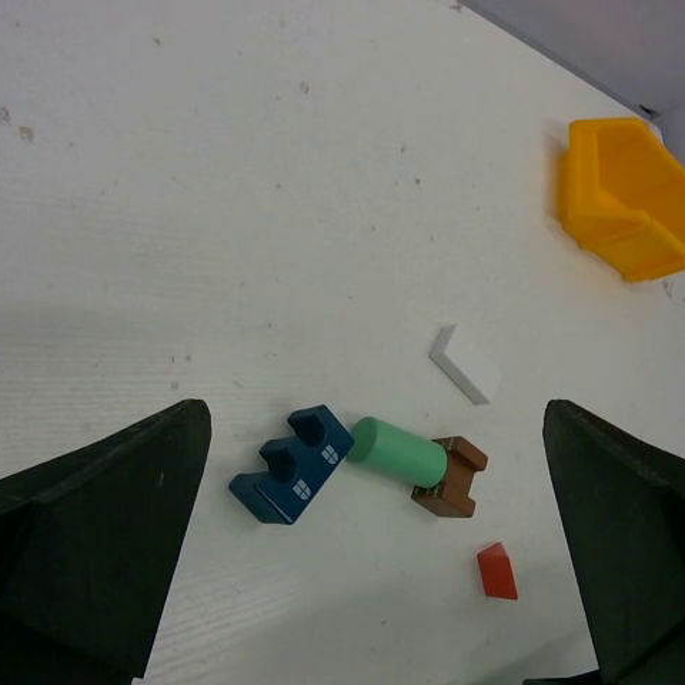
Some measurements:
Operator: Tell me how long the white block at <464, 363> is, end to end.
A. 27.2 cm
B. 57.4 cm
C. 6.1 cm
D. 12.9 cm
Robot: C. 6.1 cm
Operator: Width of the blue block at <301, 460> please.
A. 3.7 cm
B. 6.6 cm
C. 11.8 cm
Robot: A. 3.7 cm
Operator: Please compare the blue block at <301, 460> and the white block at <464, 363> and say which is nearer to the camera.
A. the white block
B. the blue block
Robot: B. the blue block
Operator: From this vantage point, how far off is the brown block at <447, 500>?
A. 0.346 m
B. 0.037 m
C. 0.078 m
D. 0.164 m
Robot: A. 0.346 m
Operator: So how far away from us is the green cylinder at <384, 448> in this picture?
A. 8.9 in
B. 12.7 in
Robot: B. 12.7 in
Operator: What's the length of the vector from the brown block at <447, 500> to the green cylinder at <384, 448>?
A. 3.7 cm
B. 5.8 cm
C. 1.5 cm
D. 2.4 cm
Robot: B. 5.8 cm
